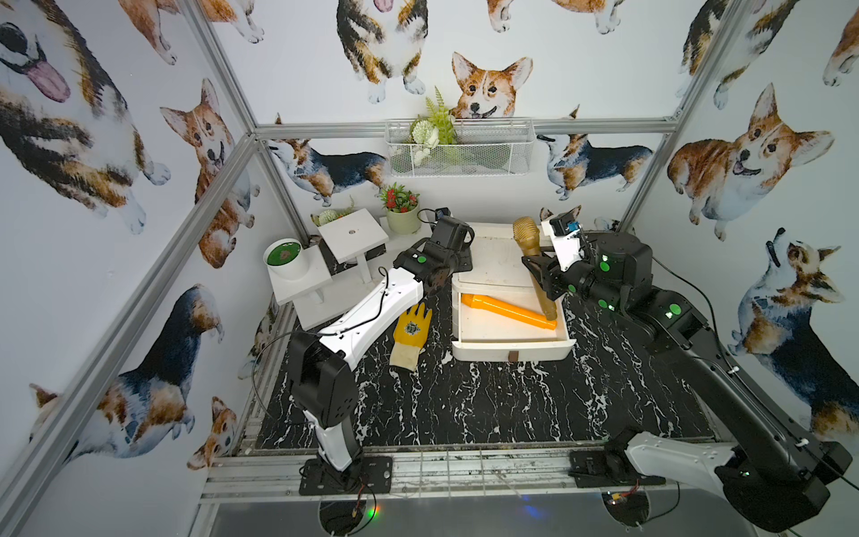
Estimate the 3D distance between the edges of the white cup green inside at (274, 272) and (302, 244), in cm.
9.7
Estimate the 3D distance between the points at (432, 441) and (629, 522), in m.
0.44
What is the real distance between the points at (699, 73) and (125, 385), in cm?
139.7
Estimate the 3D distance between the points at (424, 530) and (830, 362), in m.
0.83
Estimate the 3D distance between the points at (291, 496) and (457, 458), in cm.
37.4
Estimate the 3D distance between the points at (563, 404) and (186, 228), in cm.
94.7
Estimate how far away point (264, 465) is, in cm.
78.3
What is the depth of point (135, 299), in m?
0.56
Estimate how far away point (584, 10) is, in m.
0.76
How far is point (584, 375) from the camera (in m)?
0.91
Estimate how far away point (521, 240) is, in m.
0.62
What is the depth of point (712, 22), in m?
0.78
